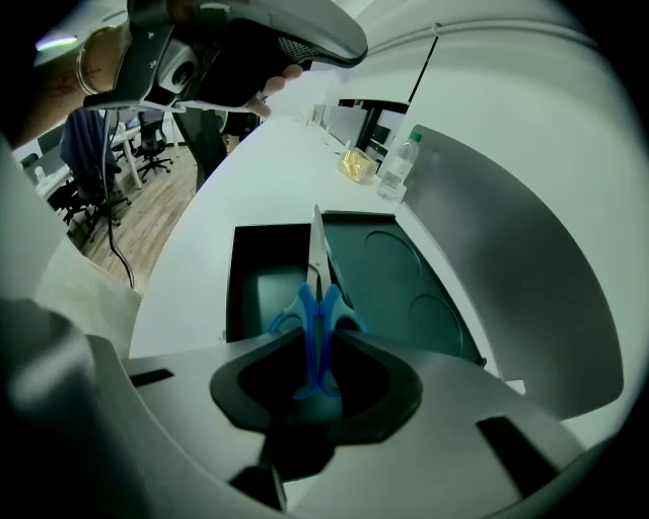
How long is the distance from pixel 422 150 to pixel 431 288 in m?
0.452

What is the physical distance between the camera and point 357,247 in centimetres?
18.0

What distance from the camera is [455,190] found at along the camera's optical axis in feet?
0.956

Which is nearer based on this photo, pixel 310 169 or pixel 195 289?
pixel 195 289

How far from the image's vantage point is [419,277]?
174 mm

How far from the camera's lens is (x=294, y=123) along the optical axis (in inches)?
49.15

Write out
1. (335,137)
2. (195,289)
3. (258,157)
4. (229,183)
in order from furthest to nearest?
(335,137), (258,157), (229,183), (195,289)

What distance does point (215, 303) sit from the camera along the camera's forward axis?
16.1 centimetres

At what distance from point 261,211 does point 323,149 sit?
64.5 cm

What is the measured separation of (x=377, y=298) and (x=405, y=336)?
4.4cm

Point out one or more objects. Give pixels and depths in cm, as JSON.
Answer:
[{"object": "dark-green hinged plastic container", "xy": [263, 295], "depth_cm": 18.1}]

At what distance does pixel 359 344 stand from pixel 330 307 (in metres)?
0.034

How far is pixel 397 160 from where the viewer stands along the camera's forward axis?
0.379 metres

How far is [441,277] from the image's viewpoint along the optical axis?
293mm

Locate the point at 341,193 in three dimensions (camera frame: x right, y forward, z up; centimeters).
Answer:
(4.9, 41.1, 17.8)

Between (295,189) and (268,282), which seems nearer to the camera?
(268,282)

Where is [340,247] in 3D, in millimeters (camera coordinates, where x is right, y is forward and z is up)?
(19, 173, 10)

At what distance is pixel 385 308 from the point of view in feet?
0.449
